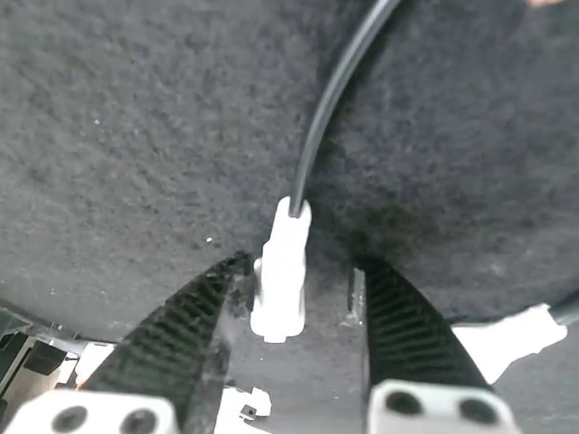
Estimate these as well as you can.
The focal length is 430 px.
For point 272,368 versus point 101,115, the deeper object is point 272,368.
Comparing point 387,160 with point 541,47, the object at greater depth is point 387,160.
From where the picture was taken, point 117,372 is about 9 centimeters away.
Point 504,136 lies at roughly 8 centimeters from the camera.
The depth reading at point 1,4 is 8 centimeters.
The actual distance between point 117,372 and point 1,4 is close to 7 centimeters.
